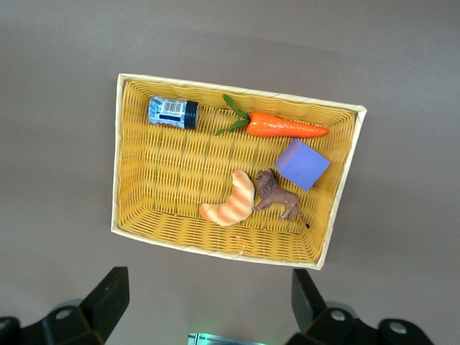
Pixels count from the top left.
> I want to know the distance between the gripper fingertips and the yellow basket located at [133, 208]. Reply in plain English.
Close to 408 mm.
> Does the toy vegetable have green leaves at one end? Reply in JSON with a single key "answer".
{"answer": "yes"}
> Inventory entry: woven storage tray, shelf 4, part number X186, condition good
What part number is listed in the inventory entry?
The part number listed is X186.
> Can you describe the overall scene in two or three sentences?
A rectangular woven basket with a pale rim sits on a plain grey surface, holding a handful of small items such as a toy carrot, a blue-purple block, a brown animal figurine, a curved striped piece and a small blue container with a dark end. Two black gripper fingers reach in from the bottom of the view, and part of a teal object shows at the lower edge.
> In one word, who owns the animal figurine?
Unknown
